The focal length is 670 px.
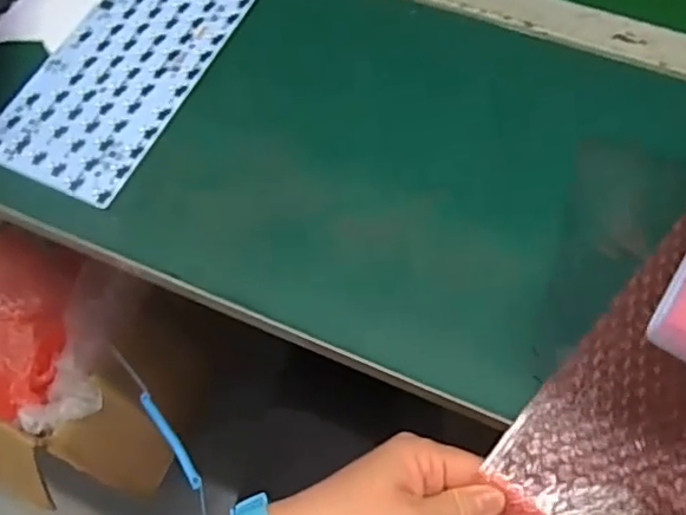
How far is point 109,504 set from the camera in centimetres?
92.2

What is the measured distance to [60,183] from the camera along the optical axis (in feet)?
1.542

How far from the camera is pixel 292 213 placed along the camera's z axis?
48.6 centimetres

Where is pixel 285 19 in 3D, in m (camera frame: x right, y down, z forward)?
(-0.047, -0.192, 0.546)

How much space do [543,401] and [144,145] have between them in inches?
12.80

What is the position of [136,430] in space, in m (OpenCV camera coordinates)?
(-0.265, 0.222, 0.836)

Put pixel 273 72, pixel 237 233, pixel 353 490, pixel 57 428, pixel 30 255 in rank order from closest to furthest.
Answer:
1. pixel 353 490
2. pixel 237 233
3. pixel 273 72
4. pixel 57 428
5. pixel 30 255

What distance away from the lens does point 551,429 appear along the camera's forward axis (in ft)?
1.265

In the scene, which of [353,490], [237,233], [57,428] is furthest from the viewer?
[57,428]

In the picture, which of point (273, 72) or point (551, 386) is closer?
point (551, 386)

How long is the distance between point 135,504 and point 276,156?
642 mm

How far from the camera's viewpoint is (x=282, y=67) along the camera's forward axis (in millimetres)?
532

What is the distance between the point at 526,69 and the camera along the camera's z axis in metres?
0.521

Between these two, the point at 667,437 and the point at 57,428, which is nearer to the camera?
the point at 667,437

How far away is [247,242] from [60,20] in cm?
26.0

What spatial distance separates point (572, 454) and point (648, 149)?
0.735ft

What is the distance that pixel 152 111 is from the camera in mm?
501

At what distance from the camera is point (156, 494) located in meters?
0.907

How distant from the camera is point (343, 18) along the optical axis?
54.6cm

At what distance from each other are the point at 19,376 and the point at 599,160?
65.1 cm

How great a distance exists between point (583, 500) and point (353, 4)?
403 mm

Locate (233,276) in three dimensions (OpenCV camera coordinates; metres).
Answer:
(-0.076, 0.014, 0.456)

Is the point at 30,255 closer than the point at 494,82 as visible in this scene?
No
